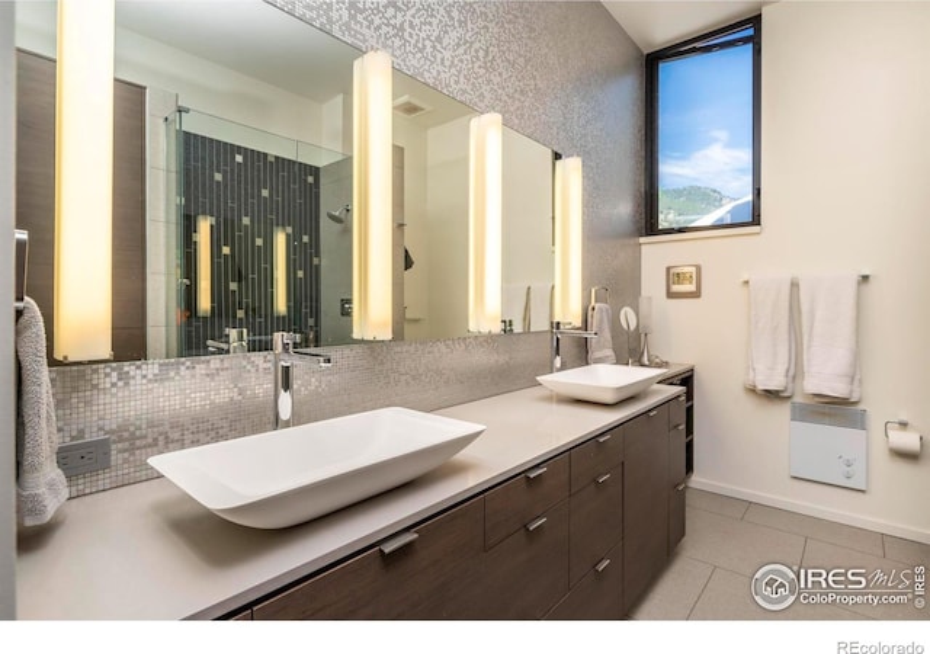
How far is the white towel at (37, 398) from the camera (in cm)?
69.2
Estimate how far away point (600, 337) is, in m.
2.47
